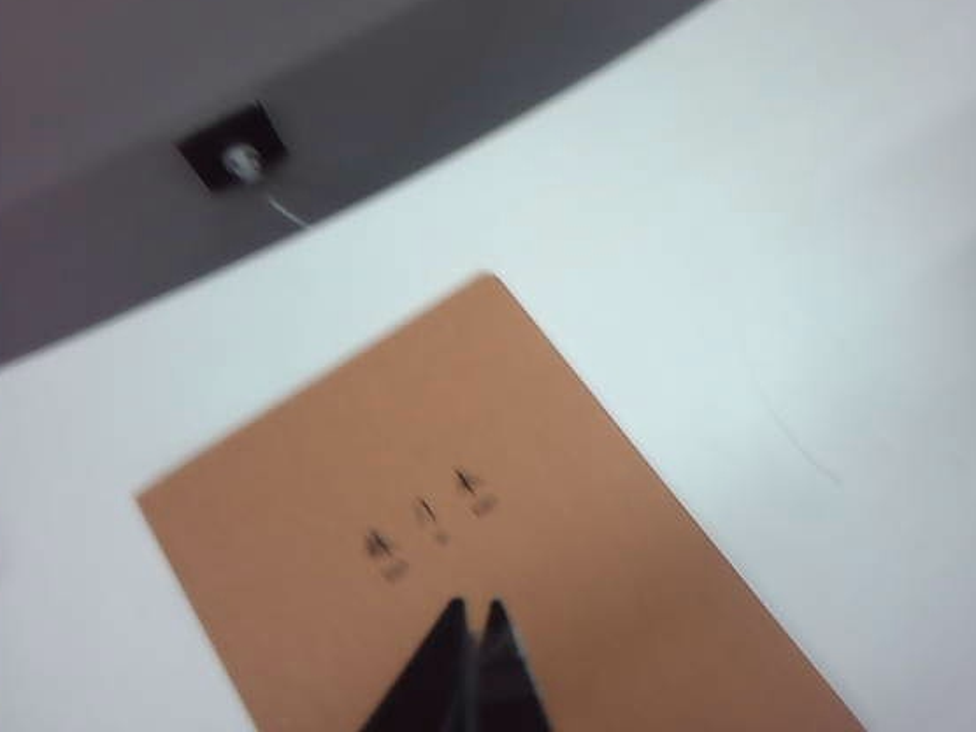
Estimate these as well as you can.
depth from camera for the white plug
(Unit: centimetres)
80.9

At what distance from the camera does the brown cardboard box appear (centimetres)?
32.7

